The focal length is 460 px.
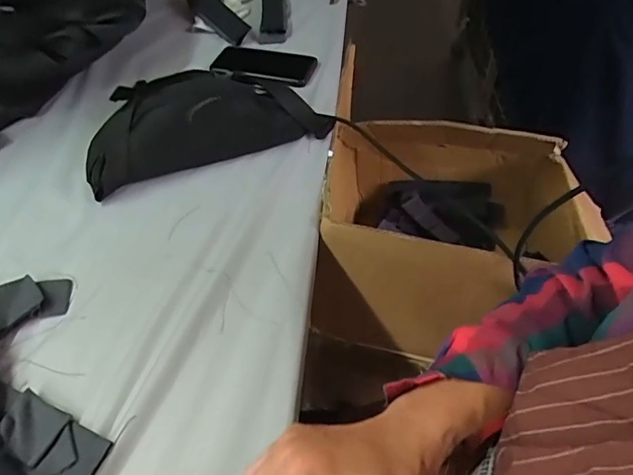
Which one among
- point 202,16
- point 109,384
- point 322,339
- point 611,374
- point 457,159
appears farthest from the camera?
point 457,159

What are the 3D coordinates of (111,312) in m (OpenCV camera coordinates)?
(-0.207, 0.076, 0.462)

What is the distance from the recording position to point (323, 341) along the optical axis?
637mm

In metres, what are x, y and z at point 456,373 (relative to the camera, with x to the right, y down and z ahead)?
(0.092, 0.089, 0.301)

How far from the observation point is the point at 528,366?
277mm

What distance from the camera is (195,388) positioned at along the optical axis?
1.330 ft

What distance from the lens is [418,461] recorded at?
253 mm

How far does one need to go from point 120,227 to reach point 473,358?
0.41 meters

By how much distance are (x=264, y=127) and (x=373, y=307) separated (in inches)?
10.61

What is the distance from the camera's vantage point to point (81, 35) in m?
0.62

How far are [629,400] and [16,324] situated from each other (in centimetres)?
50.1

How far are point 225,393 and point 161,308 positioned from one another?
119mm

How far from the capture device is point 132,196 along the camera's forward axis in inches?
21.88

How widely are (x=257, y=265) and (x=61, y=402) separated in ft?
0.71

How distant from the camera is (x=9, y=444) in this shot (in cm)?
36.8

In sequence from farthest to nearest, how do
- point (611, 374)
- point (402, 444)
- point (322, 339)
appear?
point (322, 339)
point (402, 444)
point (611, 374)

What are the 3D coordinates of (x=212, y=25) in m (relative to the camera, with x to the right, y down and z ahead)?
(-0.183, -0.375, 0.810)

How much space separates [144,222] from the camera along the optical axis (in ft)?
1.75

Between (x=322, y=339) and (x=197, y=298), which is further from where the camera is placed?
(x=322, y=339)

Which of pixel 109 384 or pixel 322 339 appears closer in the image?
pixel 109 384

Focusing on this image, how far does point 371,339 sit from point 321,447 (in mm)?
384

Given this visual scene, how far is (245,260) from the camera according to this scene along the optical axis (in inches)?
19.50
